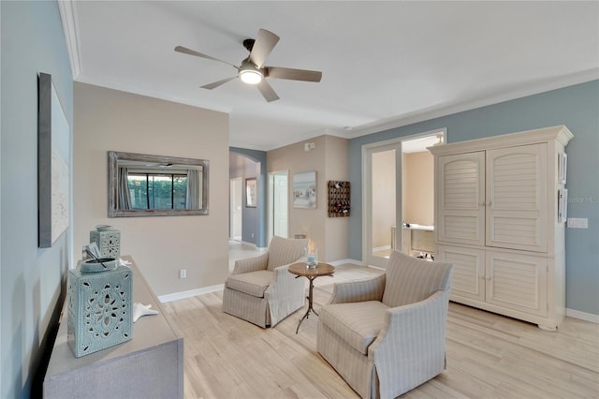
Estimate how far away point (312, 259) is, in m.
2.97
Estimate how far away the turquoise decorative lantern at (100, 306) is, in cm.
103.5
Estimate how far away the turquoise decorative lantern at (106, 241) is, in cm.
219.1
